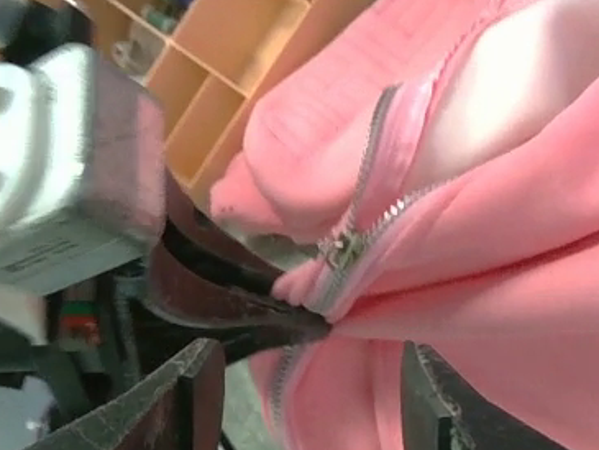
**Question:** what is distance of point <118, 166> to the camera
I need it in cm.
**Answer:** 14.5 centimeters

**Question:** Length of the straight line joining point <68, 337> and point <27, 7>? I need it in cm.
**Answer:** 8.1 centimeters

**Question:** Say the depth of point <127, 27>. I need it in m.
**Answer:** 0.747 meters

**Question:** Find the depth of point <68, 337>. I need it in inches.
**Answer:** 7.3 inches

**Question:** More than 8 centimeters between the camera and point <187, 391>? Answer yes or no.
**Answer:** Yes

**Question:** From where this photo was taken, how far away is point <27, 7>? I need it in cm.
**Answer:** 15.4 centimeters

